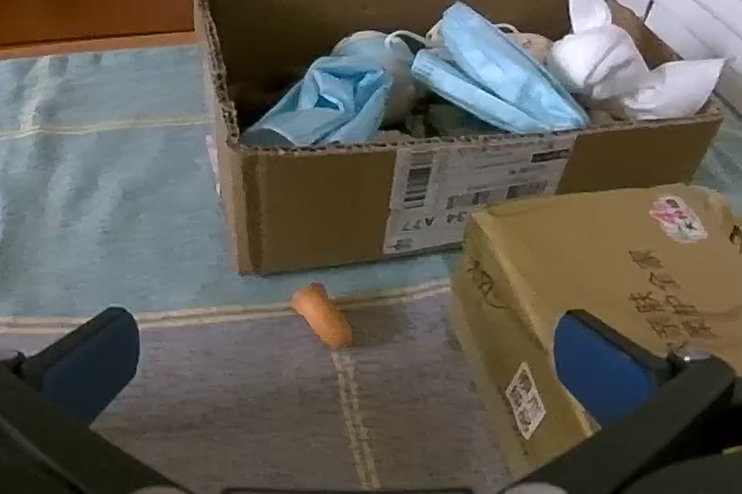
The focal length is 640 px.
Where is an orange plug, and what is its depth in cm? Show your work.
Pixel: (313, 301)
Edge pixels: (301, 287), (344, 347)
Size in pixels = sqrt((344 - 301)^2 + (347 - 287)^2) = 74 px
Physical size ≈ 2.8 cm
Distance from the camera = focal length * physical size / size in pixels = 640 * 2.8 / 74 = 24.2 cm
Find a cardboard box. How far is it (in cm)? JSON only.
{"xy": [653, 262], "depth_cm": 19.2}
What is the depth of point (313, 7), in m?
0.32
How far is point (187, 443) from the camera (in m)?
0.20
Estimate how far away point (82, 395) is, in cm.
10.4
